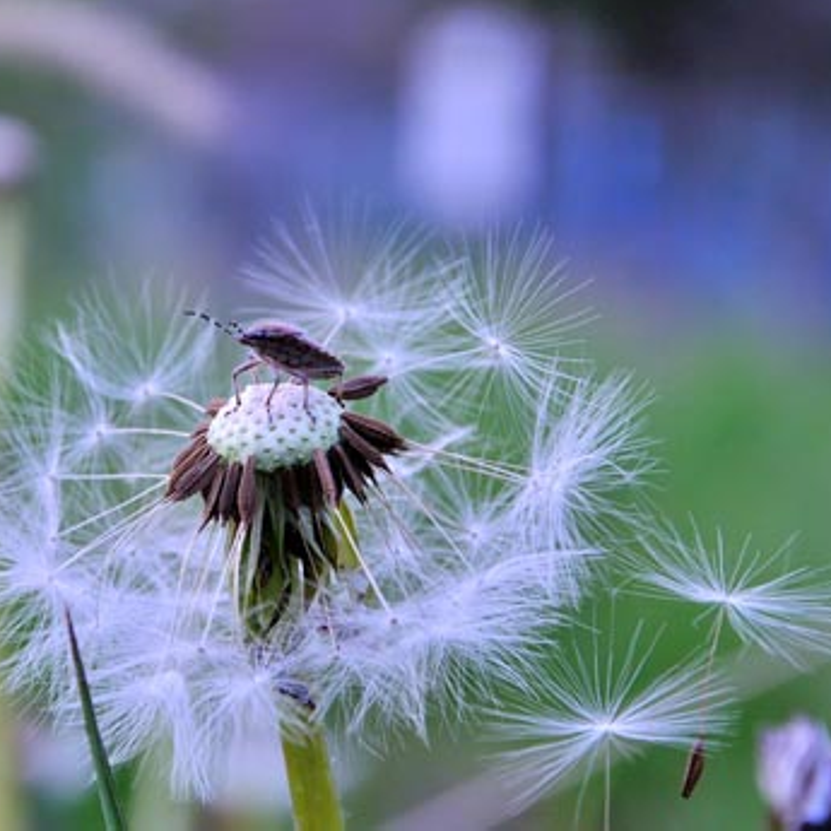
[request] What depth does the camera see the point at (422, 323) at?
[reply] About 23.2 cm.
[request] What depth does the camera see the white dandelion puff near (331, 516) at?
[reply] About 19.9 cm.
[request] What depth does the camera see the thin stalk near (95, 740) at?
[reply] About 18.8 cm.
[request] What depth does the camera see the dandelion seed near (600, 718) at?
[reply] About 20.1 cm.
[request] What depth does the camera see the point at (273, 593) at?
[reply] About 20.0 cm.
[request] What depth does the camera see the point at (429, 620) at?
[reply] About 20.5 cm.
